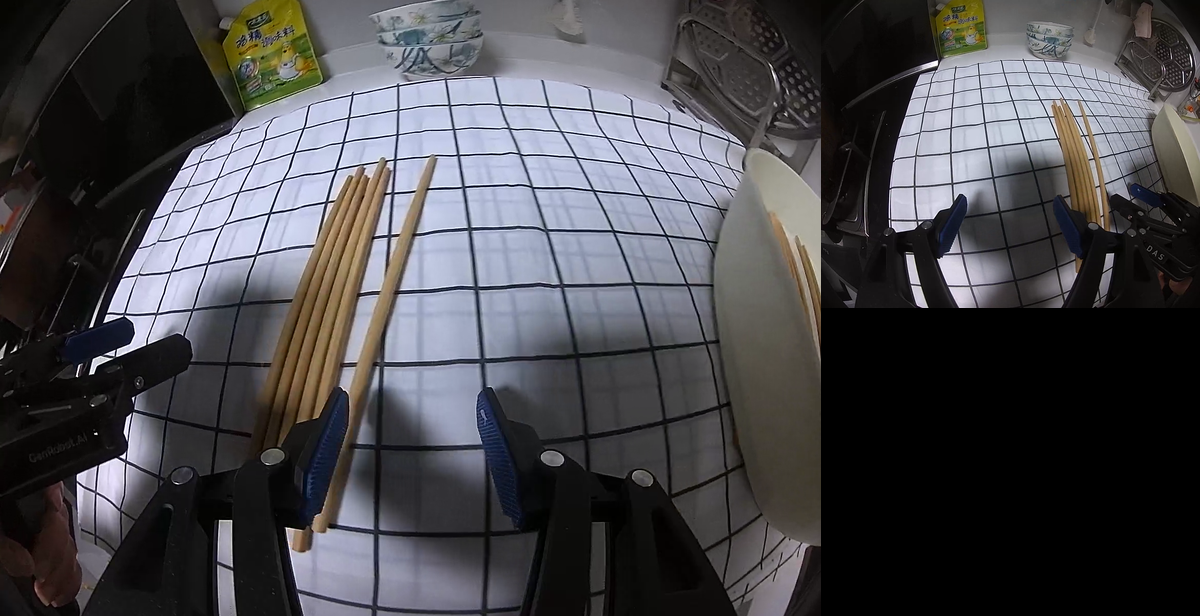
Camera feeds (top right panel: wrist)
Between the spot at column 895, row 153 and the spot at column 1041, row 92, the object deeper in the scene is the spot at column 1041, row 92.
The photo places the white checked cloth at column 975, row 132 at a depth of 0.18 m.
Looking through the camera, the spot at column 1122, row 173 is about 0.17 m away.
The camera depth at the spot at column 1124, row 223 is 0.14 m.
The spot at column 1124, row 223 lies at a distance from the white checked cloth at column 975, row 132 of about 0.24 m.
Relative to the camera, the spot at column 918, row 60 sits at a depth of 0.24 m.
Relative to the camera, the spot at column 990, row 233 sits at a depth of 0.13 m.
